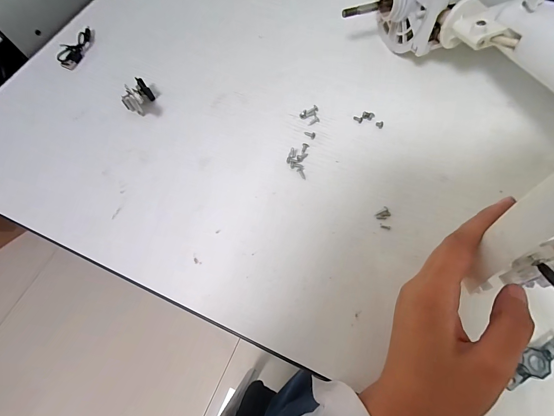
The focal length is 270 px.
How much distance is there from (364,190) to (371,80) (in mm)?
149

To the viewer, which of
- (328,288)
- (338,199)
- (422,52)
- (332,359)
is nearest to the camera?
(332,359)

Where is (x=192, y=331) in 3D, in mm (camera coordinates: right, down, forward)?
(-486, 716, 1568)

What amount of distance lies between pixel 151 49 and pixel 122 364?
1518mm

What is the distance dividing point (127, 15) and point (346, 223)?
1.463 feet

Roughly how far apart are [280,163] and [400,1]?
21.0 cm

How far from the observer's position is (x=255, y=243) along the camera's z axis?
256 millimetres

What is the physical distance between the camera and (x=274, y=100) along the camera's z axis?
12.73 inches

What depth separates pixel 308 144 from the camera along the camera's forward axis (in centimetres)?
29.3

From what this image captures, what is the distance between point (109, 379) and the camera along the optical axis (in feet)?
4.330

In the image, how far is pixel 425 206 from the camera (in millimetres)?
253

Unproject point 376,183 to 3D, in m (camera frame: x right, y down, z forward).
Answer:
(0.102, -0.024, 0.274)

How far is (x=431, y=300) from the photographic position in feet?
0.486

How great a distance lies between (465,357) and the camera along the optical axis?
0.453ft

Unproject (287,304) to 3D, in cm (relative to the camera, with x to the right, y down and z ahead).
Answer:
(0.9, 8.3, 23.2)

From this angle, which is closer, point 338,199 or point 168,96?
point 338,199

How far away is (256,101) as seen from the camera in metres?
0.325

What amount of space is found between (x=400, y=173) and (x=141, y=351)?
1.604 meters

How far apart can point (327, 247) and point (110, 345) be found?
150.1 centimetres

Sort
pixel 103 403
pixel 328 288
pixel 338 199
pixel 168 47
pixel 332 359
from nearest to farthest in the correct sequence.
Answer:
pixel 332 359 < pixel 328 288 < pixel 338 199 < pixel 168 47 < pixel 103 403

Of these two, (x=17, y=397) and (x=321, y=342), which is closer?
(x=321, y=342)

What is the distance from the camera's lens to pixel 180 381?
1.459 m

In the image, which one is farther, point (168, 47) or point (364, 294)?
point (168, 47)
